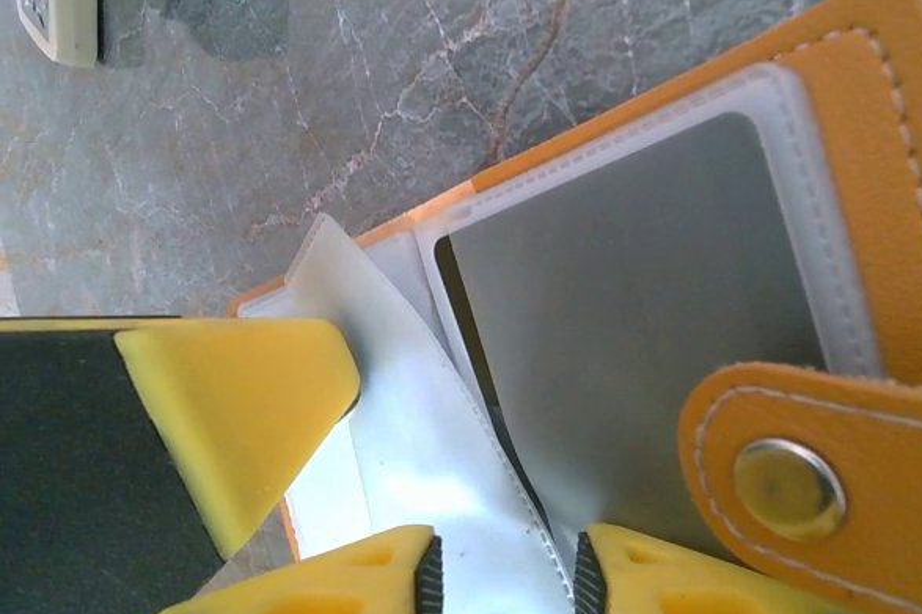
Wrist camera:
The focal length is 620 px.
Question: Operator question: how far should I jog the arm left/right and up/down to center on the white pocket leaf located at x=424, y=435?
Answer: Left: 15mm and up: 6mm.

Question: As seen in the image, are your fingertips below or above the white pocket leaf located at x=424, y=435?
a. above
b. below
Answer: b

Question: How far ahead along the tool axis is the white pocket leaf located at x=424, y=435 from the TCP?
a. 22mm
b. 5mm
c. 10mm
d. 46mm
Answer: a

